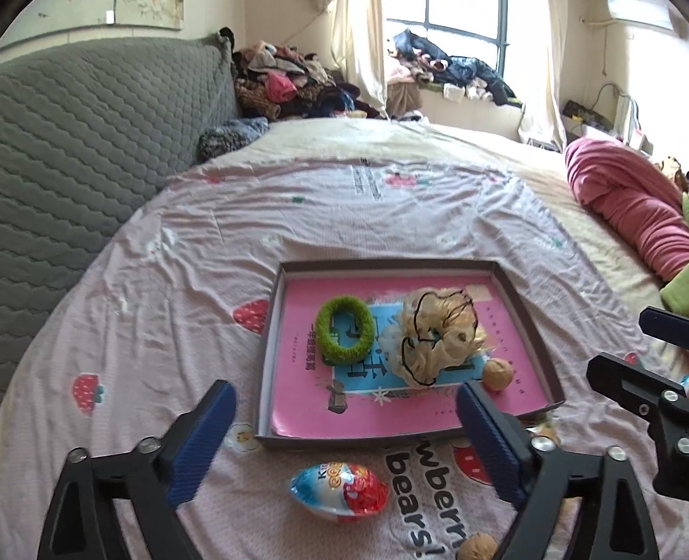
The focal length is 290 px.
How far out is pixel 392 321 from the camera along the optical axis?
1.099 ft

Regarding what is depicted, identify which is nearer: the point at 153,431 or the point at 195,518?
the point at 195,518

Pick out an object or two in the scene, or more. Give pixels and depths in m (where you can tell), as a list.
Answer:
- shallow grey box (269, 337): 0.294 m
- green scrunchie (344, 330): 0.328 m
- grey quilted headboard (69, 143)
- foil-wrapped chocolate egg (338, 494): 0.162 m
- walnut (497, 375): 0.249 m
- window (466, 10)

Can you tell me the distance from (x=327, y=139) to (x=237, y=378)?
38.20 inches

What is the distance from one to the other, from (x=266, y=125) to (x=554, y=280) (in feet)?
4.12

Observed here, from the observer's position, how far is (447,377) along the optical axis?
0.917ft

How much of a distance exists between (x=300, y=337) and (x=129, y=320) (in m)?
0.25

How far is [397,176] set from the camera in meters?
0.67

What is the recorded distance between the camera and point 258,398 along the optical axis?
0.24m

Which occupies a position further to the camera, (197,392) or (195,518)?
(197,392)

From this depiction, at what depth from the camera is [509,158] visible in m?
0.97

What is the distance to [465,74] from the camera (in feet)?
6.61

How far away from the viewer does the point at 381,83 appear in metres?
1.94

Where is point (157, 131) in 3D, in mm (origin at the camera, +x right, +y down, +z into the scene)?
(-589, -482, 702)

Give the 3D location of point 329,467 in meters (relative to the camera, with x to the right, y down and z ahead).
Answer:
(-0.011, 0.136, 0.182)

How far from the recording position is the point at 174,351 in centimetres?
29.9

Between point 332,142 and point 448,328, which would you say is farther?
point 332,142

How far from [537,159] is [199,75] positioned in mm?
1519
